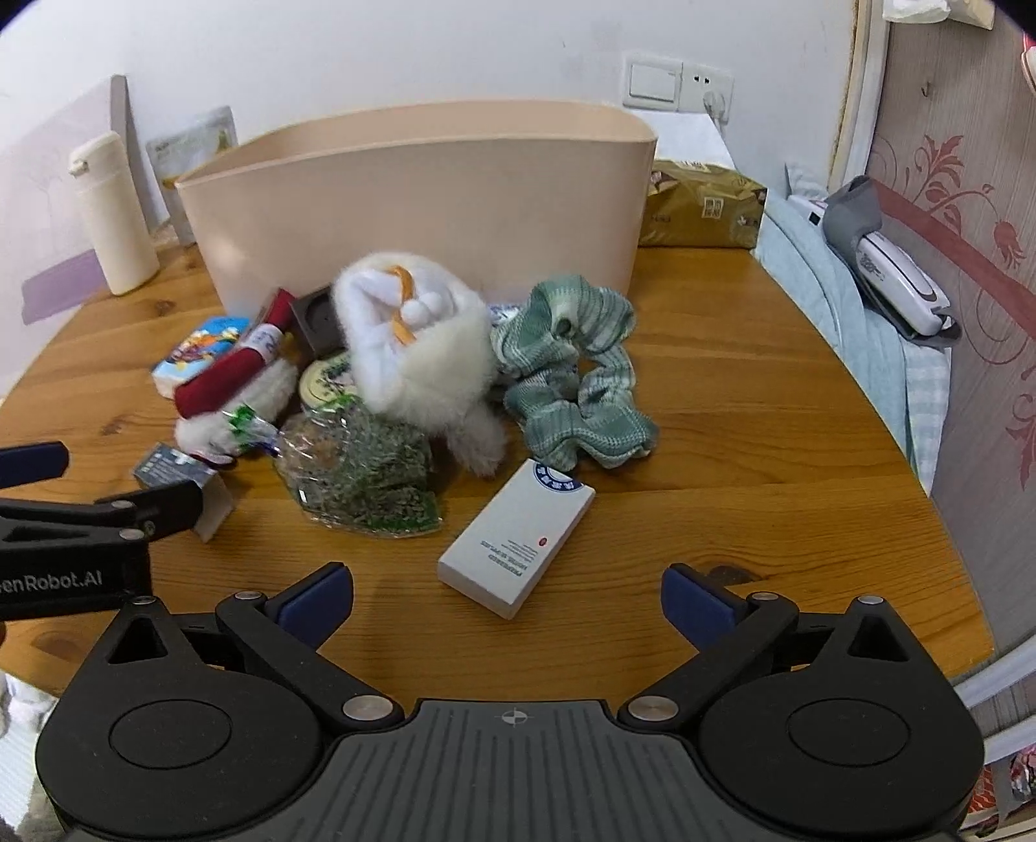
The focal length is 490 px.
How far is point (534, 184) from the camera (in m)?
0.209
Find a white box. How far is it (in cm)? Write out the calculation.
Pixel: (518, 545)
Endpoints: (481, 510), (553, 559)
Size in pixels = sqrt((553 - 481)^2 + (559 - 510)^2) = 87 px
Physical size: about 3.2 cm
Distance = focal length * physical size / size in pixels = 490 * 3.2 / 87 = 18.0 cm
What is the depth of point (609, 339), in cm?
21.2
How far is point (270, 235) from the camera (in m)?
0.225
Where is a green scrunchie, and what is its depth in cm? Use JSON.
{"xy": [575, 368], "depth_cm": 21.0}
